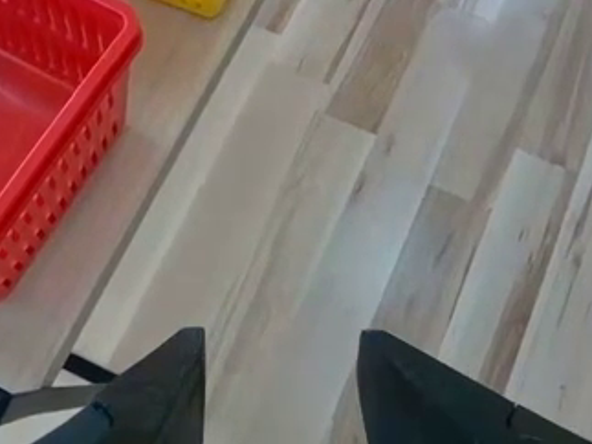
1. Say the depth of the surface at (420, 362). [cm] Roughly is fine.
9 centimetres.
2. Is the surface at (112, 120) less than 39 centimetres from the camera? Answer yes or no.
yes
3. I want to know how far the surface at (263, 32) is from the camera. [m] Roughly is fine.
Approximately 0.44 metres.
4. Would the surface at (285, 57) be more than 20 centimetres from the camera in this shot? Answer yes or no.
yes
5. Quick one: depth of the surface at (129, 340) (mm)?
That's 358 millimetres.
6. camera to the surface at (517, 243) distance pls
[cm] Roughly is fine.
Looks like 40 centimetres.
